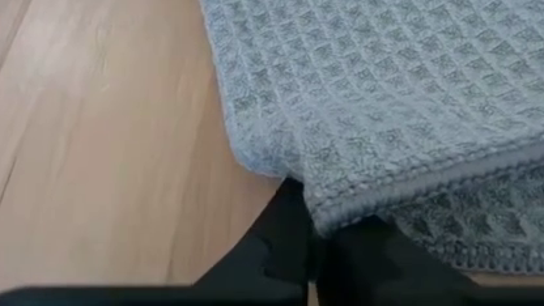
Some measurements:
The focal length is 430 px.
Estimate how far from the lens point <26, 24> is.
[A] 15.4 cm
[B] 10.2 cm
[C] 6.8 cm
A
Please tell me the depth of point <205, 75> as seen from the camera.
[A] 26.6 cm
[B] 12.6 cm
B
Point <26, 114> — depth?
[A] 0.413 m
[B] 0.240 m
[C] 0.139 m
C
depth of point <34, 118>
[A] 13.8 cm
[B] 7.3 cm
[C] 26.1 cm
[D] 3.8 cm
A
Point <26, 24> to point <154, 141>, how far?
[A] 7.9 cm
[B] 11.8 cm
A
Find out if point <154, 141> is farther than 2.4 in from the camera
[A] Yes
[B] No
A
